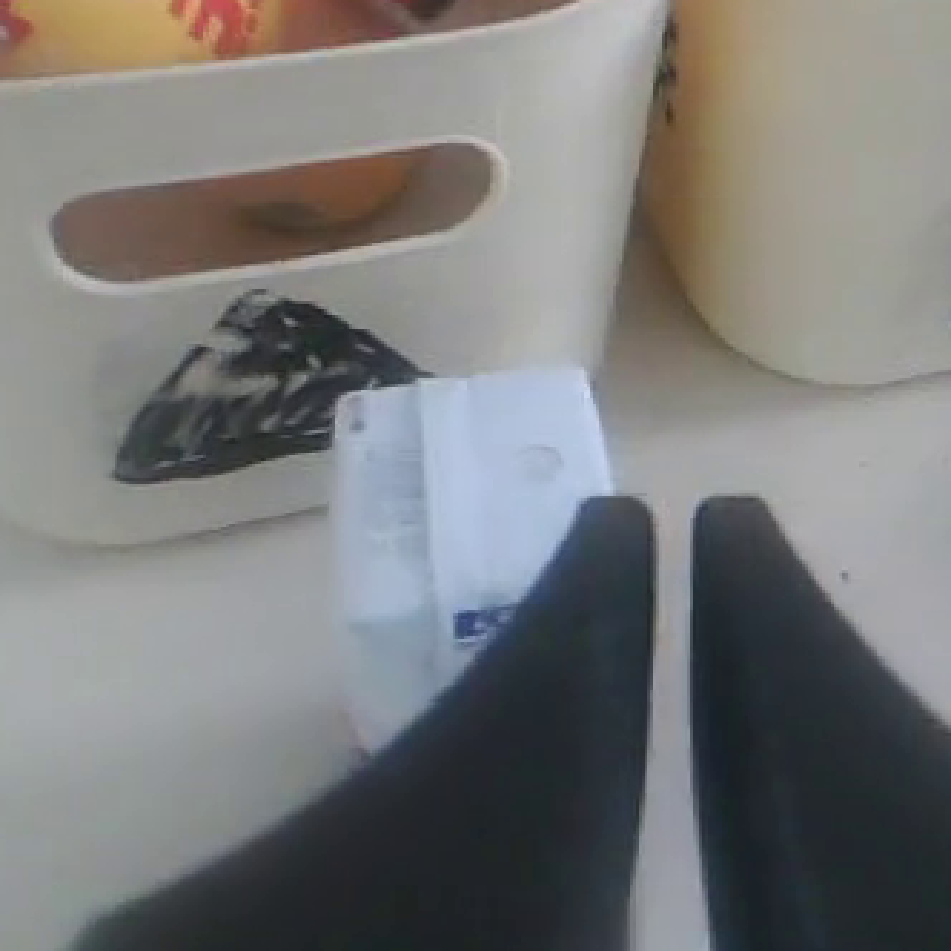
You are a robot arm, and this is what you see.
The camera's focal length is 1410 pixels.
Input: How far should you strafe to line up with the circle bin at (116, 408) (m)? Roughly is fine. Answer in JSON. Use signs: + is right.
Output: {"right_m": -0.12}
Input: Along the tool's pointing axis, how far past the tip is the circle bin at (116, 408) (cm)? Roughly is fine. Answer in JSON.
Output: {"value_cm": 16}
